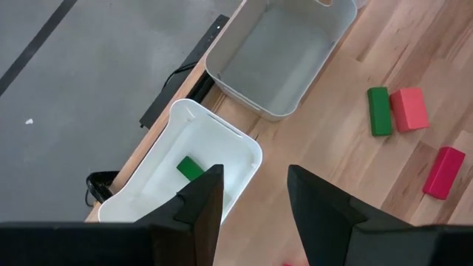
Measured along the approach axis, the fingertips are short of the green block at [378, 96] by 10.4 inches.
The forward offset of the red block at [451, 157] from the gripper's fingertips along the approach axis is 8.3 inches.
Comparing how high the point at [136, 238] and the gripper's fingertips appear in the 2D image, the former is lower.
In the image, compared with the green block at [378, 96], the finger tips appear lower.
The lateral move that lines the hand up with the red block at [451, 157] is 11.6 inches to the right.
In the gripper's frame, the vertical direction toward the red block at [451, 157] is down.
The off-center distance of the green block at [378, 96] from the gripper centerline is 8.0 inches to the right.
